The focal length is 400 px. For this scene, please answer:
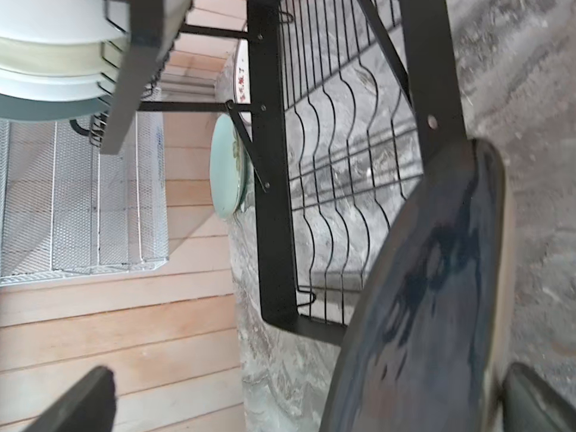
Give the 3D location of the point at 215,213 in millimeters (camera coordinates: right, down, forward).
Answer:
(-161, -11, 917)

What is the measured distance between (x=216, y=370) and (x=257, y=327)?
0.653 feet

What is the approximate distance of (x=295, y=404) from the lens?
0.602 metres

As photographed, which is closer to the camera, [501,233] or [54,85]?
[501,233]

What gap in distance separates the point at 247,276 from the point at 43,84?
21.56 inches

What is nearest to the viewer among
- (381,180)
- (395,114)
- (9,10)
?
(9,10)

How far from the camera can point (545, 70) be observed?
9.63 inches

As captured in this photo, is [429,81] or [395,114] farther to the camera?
[395,114]

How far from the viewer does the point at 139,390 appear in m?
0.797

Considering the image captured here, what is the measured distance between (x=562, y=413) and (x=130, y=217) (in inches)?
28.77

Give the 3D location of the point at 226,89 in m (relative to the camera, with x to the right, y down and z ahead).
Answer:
(-0.131, -0.257, 0.838)

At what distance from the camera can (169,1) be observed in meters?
0.221

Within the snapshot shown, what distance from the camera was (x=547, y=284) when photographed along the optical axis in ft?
0.852

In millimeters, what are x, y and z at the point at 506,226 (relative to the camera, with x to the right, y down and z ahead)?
(64, 3, 116)

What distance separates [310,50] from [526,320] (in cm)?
38.5

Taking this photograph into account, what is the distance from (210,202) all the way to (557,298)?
750 millimetres

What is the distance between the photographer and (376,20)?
26.0cm

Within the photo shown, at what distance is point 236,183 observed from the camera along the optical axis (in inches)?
30.95

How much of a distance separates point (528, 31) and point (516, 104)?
47 mm

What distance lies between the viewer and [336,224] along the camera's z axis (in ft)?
1.575

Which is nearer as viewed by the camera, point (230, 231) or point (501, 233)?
point (501, 233)

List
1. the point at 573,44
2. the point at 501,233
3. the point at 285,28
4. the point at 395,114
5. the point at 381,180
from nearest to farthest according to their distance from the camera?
the point at 501,233 < the point at 573,44 < the point at 395,114 < the point at 381,180 < the point at 285,28

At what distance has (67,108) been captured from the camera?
0.930 ft
